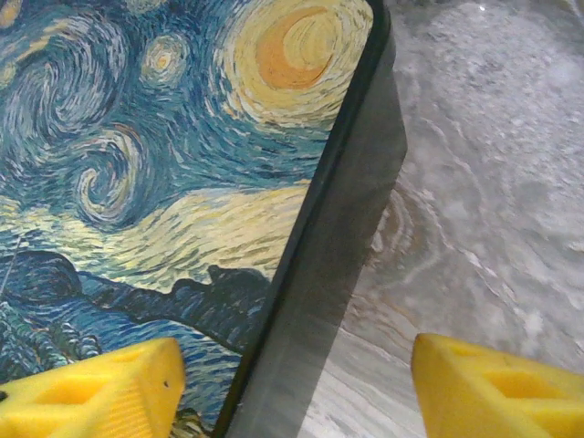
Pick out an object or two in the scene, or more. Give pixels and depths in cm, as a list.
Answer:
- painted box (138,182): 11.5 cm

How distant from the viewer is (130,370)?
7.2 cm

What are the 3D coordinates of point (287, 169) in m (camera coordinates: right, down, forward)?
(-0.001, -0.013, 0.092)

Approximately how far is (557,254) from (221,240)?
129 mm

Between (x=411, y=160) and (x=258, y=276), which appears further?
(x=411, y=160)

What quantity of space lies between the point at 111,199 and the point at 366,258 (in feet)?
0.356

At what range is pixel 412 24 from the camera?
181 mm

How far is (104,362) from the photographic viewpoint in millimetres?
76

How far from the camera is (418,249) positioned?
0.158 m

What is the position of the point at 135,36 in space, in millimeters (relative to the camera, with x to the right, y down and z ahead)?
(-58, -68, 130)

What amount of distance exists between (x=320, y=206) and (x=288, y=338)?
0.128ft

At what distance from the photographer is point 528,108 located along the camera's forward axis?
0.498 feet

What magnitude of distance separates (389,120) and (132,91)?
0.294ft

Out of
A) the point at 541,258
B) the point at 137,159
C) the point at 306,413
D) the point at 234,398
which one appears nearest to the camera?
the point at 234,398

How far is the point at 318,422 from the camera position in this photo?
158 millimetres

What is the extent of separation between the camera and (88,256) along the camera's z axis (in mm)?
118

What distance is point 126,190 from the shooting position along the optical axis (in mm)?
117

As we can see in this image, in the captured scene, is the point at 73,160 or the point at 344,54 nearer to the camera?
the point at 344,54
